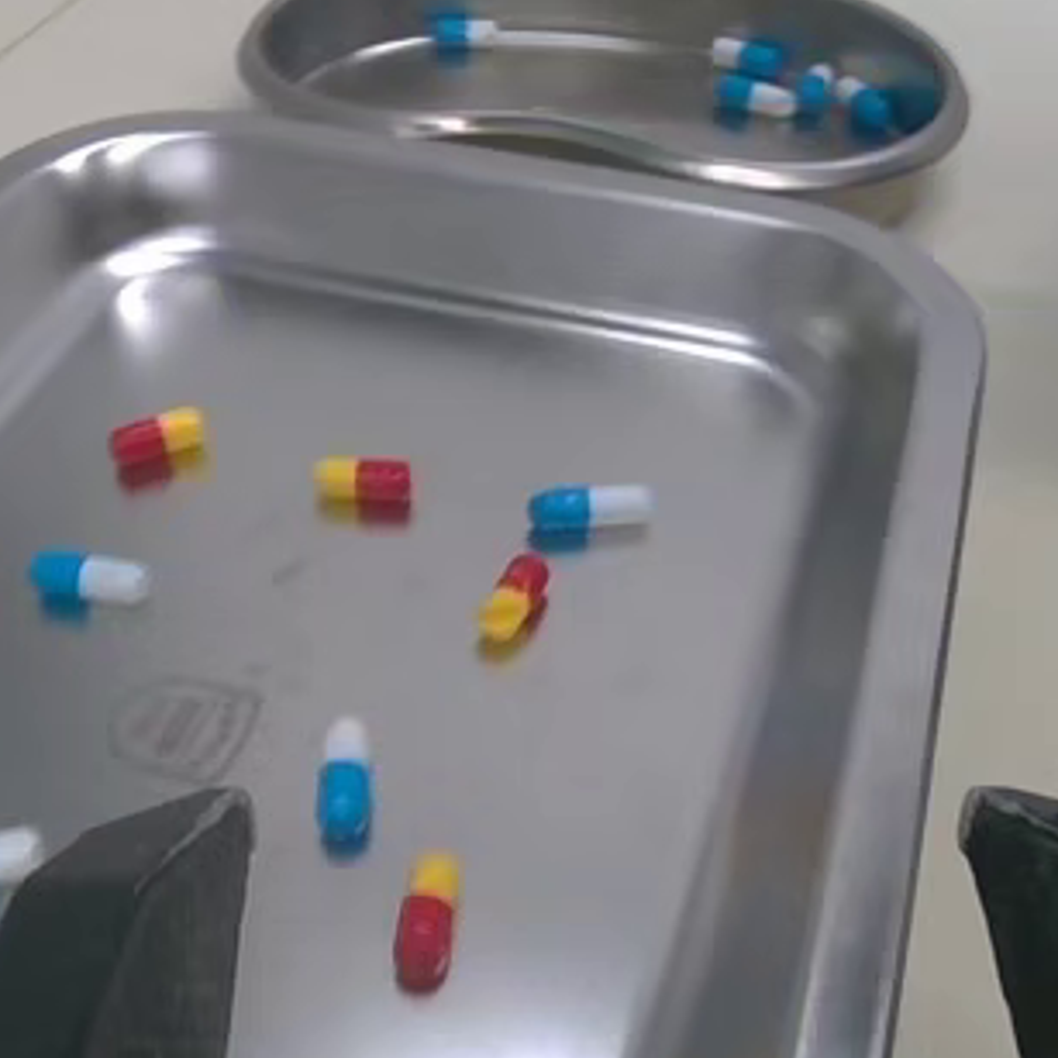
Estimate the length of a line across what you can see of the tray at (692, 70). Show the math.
Real size ≈ 18.2 cm
Endpoints: (270, 5), (965, 112)
Apparent size = √((965 - 270)² + (112 - 5)²) = 703 px
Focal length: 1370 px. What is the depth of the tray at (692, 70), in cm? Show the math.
Depth = focal length × real size / apparent size = 1370 × 18.2 / 703 = 35.5 cm
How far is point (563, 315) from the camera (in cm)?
29.3
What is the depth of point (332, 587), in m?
0.240
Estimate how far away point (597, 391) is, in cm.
27.7
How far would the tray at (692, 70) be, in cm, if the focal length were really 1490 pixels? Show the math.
Depth = focal length × real size / apparent size = 1490 × 18.2 / 703 = 38.6 cm
